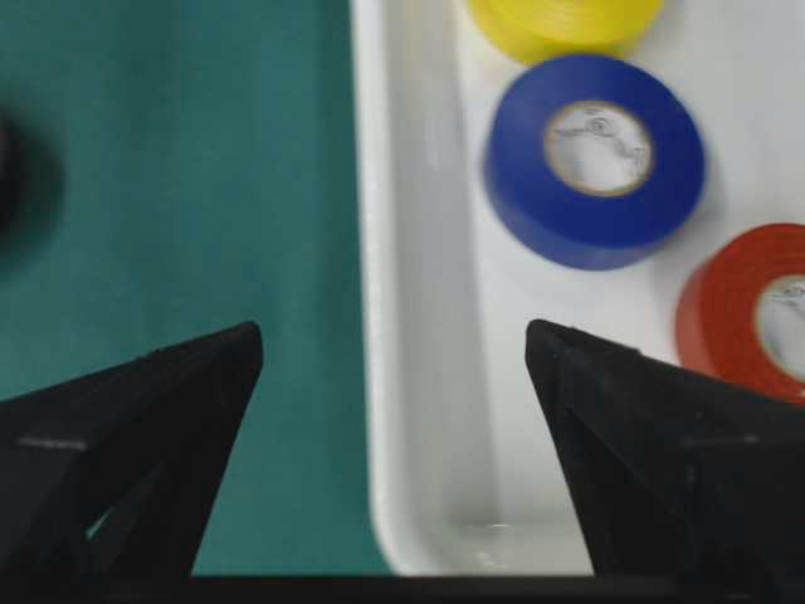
The segment joining the red tape roll at column 720, row 345 and the glossy yellow tape roll at column 532, row 30 has a length of one hundred twenty-six millimetres.
The blue tape at column 574, row 227 has a width of seventy-two millimetres.
